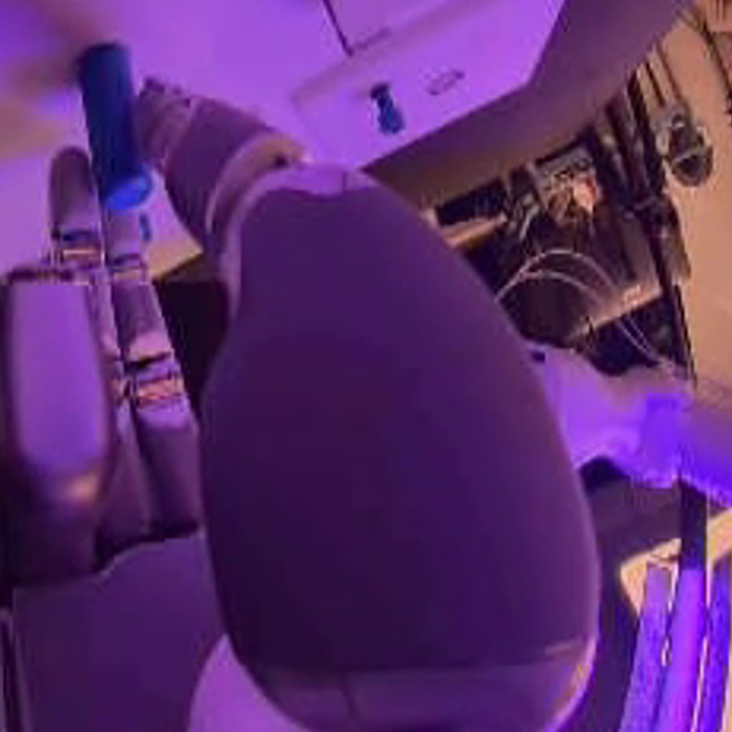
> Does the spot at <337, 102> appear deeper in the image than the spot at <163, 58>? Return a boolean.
true
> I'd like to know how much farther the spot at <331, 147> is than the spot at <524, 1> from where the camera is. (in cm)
~6.9 centimetres
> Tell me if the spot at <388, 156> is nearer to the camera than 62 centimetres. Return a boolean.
true
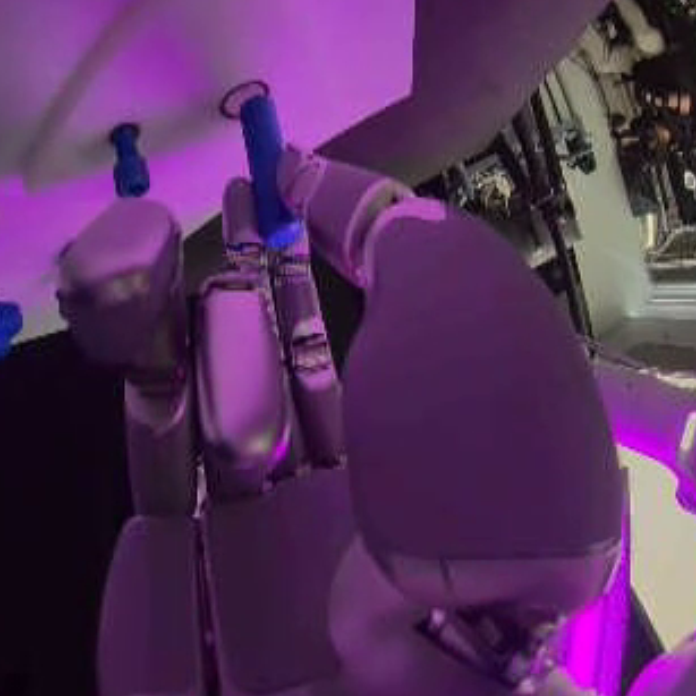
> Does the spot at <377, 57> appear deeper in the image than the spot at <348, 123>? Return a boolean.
false
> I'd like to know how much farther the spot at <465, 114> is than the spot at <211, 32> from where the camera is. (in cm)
~20.9 centimetres
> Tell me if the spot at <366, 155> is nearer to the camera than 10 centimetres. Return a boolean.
false
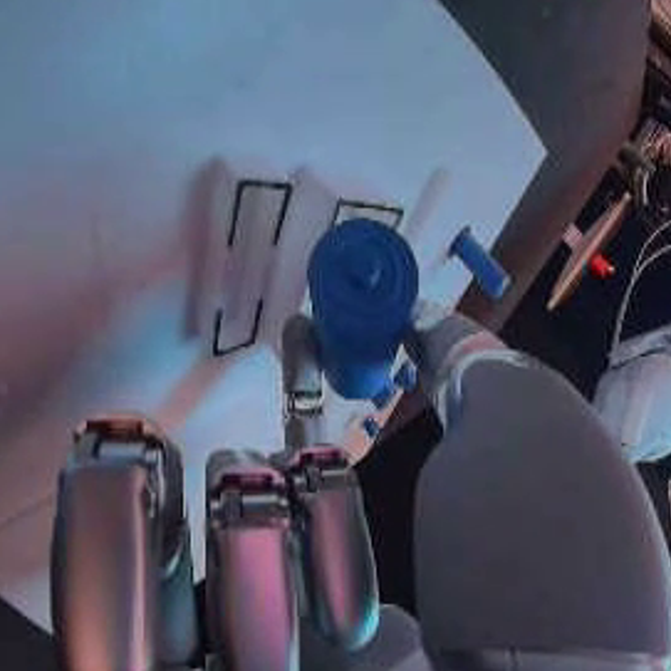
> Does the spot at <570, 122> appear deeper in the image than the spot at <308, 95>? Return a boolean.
true
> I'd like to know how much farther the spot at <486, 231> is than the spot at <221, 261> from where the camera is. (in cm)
~15.7 centimetres
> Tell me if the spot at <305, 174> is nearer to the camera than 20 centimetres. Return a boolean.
true
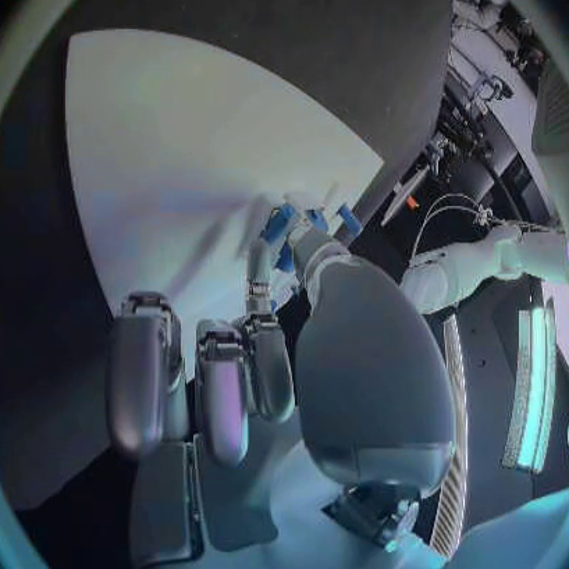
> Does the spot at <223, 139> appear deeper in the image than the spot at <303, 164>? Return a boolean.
false
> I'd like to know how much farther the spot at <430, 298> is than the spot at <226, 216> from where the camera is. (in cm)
~19.0 centimetres
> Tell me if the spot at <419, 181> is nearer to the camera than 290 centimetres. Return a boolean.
true
